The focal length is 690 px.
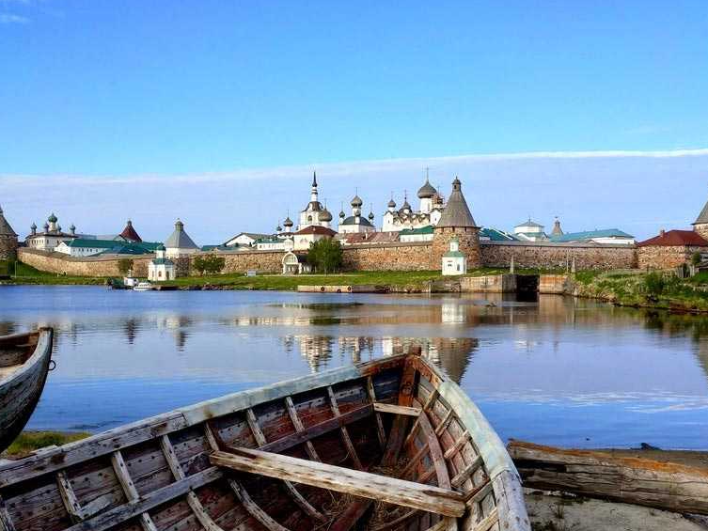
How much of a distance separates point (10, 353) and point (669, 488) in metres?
9.34

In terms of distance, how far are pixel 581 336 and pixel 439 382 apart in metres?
24.7

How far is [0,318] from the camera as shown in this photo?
140 ft

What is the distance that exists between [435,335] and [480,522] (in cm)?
2617

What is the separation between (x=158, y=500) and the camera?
5.18 m

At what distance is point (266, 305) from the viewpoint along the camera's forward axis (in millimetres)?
56394

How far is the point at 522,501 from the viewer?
4.49 meters

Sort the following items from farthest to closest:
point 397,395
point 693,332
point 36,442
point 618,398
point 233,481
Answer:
point 693,332, point 618,398, point 36,442, point 397,395, point 233,481

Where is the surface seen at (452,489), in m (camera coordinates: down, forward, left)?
(1.79, 5.52, -0.79)

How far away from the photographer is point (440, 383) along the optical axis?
753 cm

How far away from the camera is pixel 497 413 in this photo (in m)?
14.0

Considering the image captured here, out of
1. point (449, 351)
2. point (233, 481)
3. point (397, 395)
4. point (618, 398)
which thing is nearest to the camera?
point (233, 481)

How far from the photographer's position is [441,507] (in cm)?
491

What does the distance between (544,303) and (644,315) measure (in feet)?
49.6

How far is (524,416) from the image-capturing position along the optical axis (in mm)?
13792

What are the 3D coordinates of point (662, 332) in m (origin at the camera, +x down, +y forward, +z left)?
(3.06, 31.56, -14.11)

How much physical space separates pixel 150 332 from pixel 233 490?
2846cm

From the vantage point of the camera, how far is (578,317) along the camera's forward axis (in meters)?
41.3

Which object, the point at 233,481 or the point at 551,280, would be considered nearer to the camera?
the point at 233,481

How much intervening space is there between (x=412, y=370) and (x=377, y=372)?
430 mm

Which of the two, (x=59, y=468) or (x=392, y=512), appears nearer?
(x=59, y=468)

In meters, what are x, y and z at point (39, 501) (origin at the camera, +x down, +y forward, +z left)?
(1.55, 4.53, 2.07)
